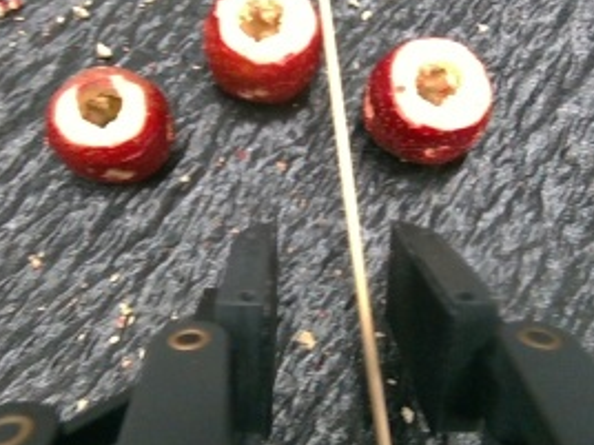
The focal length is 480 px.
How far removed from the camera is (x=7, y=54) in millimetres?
128

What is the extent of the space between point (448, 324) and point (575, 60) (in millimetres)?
101

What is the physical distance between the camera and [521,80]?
13.5cm

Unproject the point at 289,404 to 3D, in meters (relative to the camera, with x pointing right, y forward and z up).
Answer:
(-0.002, 0.109, -0.042)

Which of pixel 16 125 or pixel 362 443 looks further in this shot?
pixel 16 125

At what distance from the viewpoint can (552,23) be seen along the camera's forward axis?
13.7 cm

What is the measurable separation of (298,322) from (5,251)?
0.239ft

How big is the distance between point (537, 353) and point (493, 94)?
0.091 metres

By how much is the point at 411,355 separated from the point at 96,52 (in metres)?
0.115

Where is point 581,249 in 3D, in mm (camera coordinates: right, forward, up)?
(70, 119, -7)

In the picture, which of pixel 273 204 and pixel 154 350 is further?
pixel 273 204

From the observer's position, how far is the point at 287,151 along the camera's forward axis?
0.431 ft

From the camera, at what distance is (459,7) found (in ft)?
0.468

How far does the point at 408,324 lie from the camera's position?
0.282 feet

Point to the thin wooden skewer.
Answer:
[353, 244]

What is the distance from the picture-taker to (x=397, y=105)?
0.115 meters

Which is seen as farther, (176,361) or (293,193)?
(293,193)

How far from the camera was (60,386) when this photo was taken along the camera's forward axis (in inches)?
4.09
